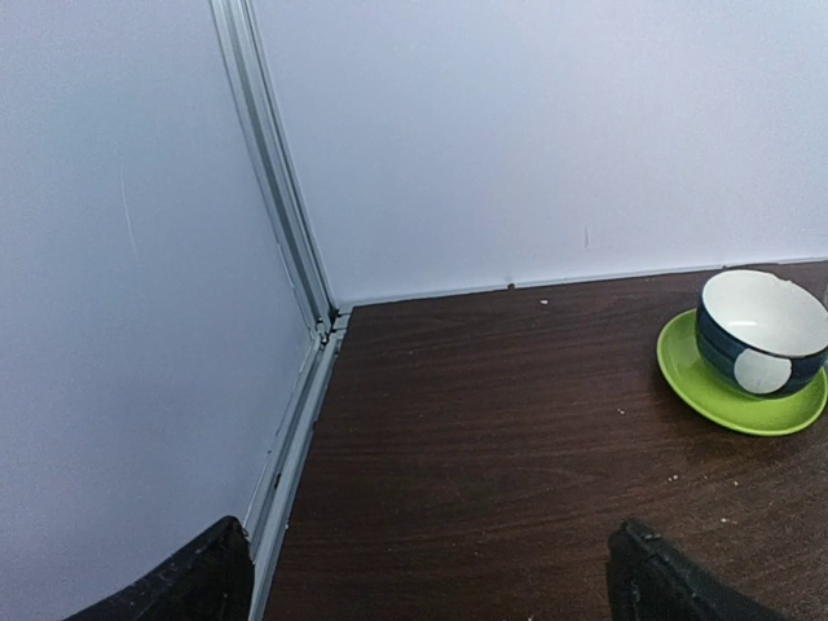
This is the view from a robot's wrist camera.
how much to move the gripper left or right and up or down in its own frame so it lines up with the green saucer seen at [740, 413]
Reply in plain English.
To center the green saucer seen at [740, 413] on the tool axis, the gripper moves 22.6 centimetres to the right and 7.7 centimetres down.

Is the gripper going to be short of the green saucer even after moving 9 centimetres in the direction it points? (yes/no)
Yes.

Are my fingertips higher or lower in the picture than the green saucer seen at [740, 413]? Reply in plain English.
In the picture, the fingertips appear lower than the green saucer seen at [740, 413].

